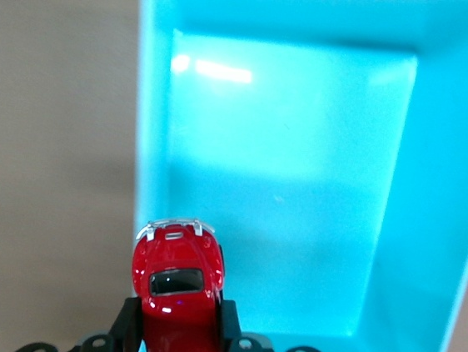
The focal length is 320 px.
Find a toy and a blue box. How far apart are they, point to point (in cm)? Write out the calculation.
Toy: pixel (178, 260), depth: about 14.8 cm
Blue box: pixel (304, 124), depth: about 30.1 cm
Offset across the image: about 14.5 cm
Depth offset = 30.1 - 14.8 = 15.3 cm
Distance = sqrt(offset across the image^2 + depth offset^2) = sqrt(14.5^2 + 15.3^2) = 21.1 cm
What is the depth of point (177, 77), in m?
0.287
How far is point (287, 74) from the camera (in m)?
0.289
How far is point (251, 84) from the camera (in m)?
0.291
